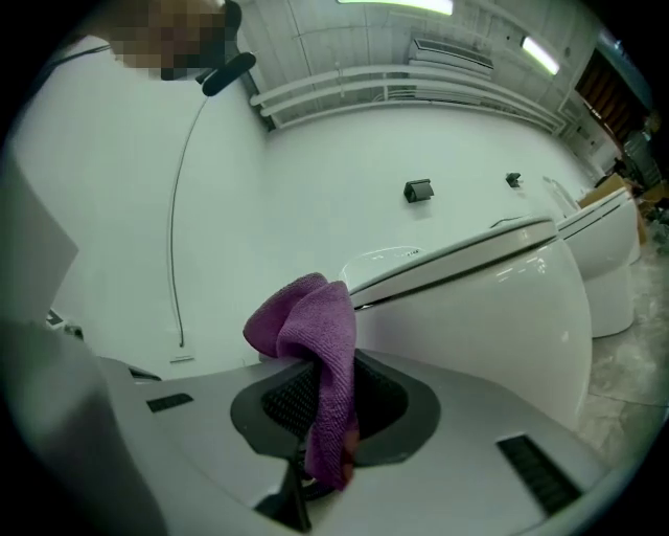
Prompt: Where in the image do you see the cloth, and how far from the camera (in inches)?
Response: (x=336, y=351), 3 inches

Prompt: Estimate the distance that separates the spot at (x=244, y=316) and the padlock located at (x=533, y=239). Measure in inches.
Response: Not in frame

